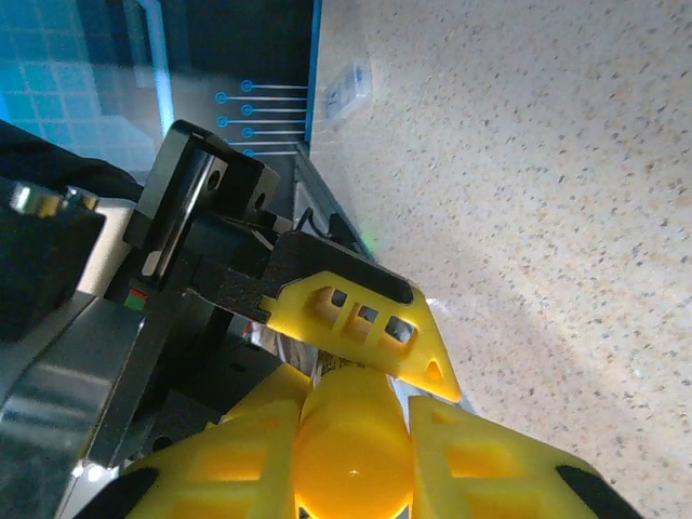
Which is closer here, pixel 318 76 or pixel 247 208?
pixel 247 208

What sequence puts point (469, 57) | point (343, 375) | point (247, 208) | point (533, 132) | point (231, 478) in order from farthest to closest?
point (469, 57) > point (533, 132) > point (247, 208) > point (343, 375) > point (231, 478)

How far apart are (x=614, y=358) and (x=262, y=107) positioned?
60.8cm

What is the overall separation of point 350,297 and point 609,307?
164 mm

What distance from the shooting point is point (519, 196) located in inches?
10.19

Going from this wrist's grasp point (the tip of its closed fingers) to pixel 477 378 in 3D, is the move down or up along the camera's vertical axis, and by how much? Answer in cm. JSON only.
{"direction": "down", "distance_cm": 5.2}

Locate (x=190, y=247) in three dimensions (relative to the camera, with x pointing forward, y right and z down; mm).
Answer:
(105, -39, -4)

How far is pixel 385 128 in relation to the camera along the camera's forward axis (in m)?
0.415

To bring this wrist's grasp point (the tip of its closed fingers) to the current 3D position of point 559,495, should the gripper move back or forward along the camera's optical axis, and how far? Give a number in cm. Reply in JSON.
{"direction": "back", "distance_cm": 3.7}

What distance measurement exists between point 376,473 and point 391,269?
360mm

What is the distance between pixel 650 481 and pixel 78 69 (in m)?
0.712

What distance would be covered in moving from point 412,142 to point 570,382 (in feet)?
0.754

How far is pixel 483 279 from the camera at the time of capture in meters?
0.299

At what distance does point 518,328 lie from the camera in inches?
10.69

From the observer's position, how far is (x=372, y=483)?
80 mm

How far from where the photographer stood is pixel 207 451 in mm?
70

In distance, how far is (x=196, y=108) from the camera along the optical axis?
0.635 m

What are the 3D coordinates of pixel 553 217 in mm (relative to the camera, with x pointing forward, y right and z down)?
(237, 115, -26)

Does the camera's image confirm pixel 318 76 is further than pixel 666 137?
Yes

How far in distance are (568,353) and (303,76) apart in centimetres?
58.1

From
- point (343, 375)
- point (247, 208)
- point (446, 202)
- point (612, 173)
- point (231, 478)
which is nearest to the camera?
point (231, 478)

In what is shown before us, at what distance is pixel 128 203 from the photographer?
0.107 meters

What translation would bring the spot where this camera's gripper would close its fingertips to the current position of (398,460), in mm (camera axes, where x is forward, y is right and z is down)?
(-14, 8, 2)

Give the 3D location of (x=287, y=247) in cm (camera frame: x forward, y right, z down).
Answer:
(10.5, -1.5, -0.4)

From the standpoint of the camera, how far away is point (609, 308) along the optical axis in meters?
0.210

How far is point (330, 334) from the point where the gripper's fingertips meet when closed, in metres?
0.025

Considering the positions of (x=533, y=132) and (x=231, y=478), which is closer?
(x=231, y=478)
